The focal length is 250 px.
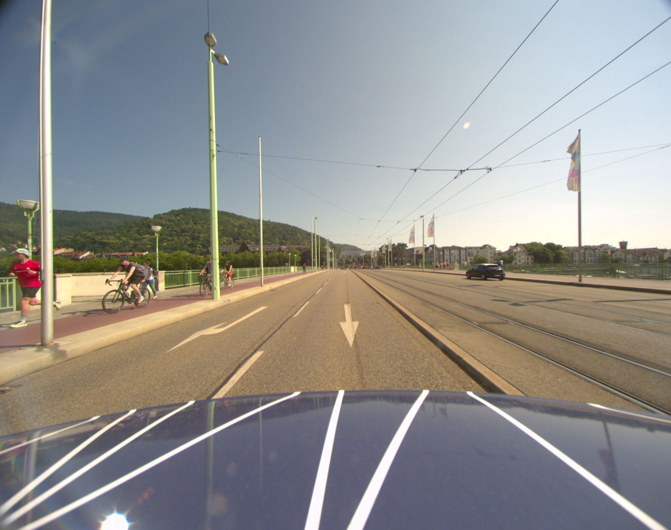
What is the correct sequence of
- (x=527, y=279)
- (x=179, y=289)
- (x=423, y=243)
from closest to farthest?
(x=179, y=289) → (x=527, y=279) → (x=423, y=243)

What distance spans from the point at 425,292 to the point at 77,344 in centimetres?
1208

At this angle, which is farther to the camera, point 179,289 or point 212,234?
point 179,289

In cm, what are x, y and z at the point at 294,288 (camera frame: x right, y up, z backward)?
(-286, -168, -1752)

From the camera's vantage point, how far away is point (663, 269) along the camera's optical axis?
49.5ft

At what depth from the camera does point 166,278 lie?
1445 centimetres

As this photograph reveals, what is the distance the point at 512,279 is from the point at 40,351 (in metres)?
26.9

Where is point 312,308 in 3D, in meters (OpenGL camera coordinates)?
(-0.88, -1.66, -9.62)

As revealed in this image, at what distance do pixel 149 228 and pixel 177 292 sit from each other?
3623 mm

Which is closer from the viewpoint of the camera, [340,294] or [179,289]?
[340,294]

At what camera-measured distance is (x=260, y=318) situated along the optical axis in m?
8.09

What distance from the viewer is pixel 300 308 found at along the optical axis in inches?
386

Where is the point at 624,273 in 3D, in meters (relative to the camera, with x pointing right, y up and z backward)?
(20.67, -0.63, -17.27)

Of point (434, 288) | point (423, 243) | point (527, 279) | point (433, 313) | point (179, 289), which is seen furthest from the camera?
point (423, 243)

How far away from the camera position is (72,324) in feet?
22.4

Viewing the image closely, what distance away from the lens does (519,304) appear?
8523 mm

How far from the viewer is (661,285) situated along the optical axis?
43.6 feet

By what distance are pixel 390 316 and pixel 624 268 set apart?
21240 millimetres

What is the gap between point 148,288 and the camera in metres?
10.5

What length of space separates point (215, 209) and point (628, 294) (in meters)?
19.7

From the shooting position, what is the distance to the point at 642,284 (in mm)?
13809

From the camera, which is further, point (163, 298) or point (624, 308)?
point (163, 298)

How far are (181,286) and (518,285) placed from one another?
21.6 metres
